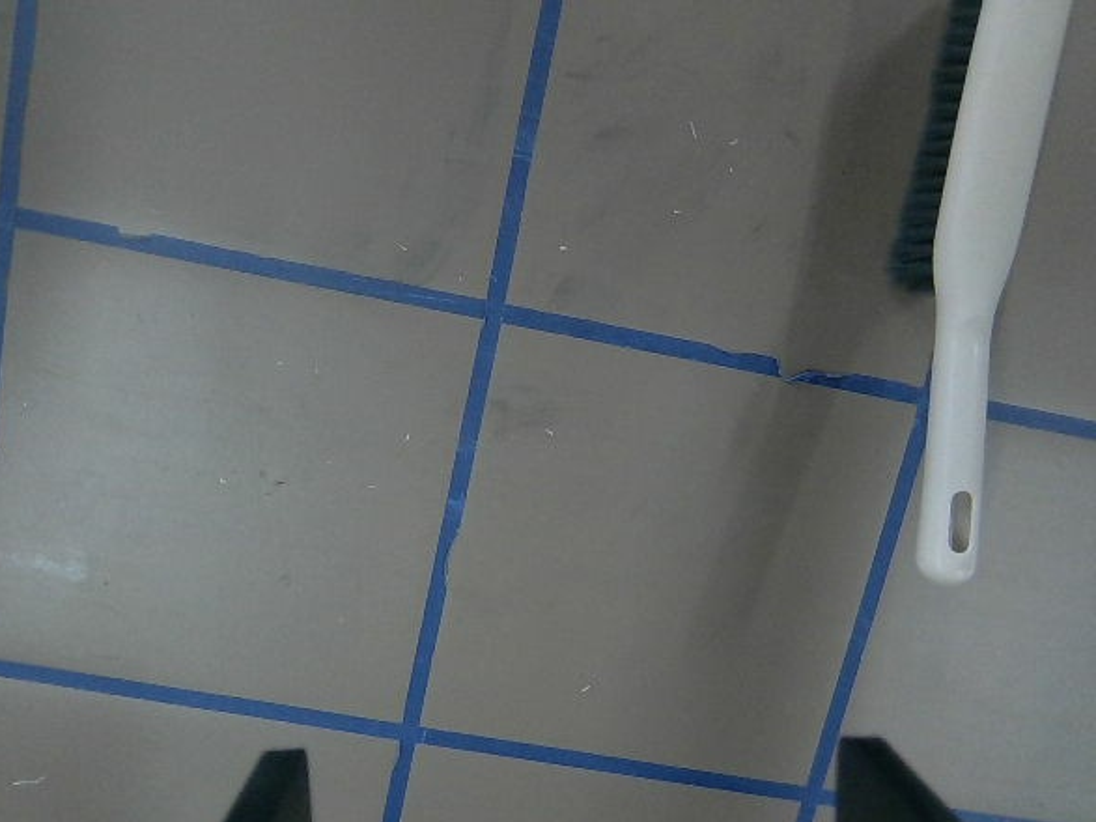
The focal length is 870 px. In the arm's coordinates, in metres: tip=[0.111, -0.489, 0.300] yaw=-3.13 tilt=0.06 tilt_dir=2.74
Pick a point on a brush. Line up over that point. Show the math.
Brush: pixel (1003, 47)
Spot straight below the gripper: (497, 487)
Error right in the picture: about 0.224 m
Error up in the picture: about 0.199 m
Picture right, in the arm's axes = (cos(yaw), sin(yaw)) = (cos(-3.13), sin(-3.13)) = (-1.000, -0.012)
Picture up, in the arm's axes = (-sin(yaw), cos(yaw)) = (0.012, -1.000)
Move = error right * picture right + error up * picture up = 0.224 * (-1.000, -0.012) + 0.199 * (0.012, -1.000) = (-0.222, -0.202) m
Goal = tip + move = (0.111, -0.489) + (-0.222, -0.202) = (-0.111, -0.691) m
Distance to move = sqrt((-0.222)^2 + (-0.202)^2) = 0.300 m
Lined up already (within 0.02 m)? 0.300 >= 0.02, so no
